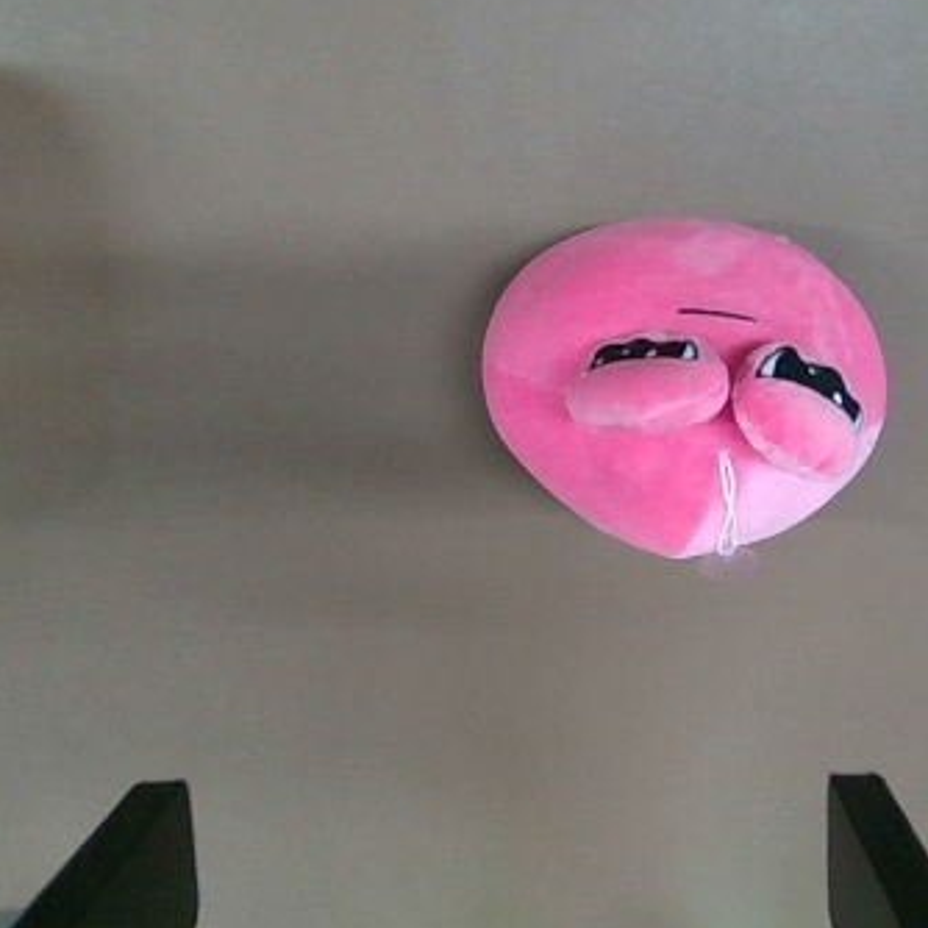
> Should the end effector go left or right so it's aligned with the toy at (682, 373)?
Right.
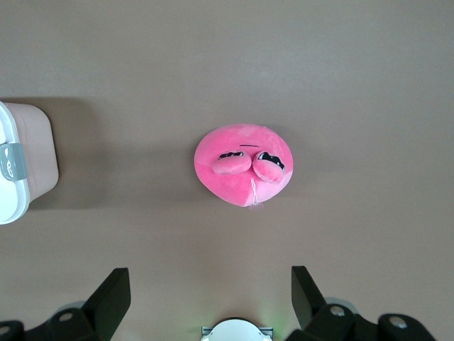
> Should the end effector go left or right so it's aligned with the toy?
Right.
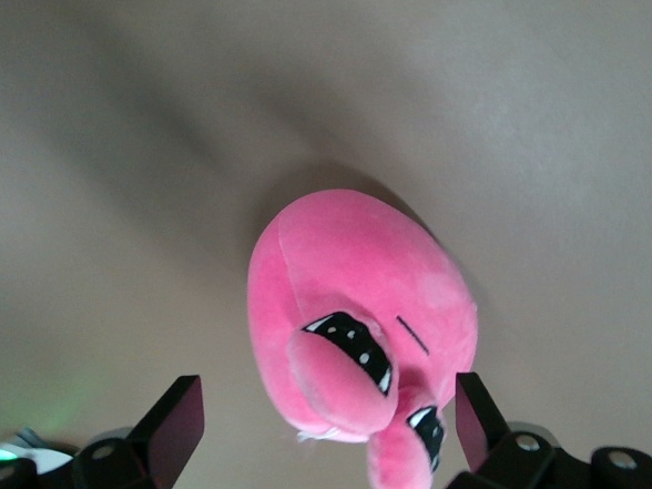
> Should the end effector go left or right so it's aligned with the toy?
Right.
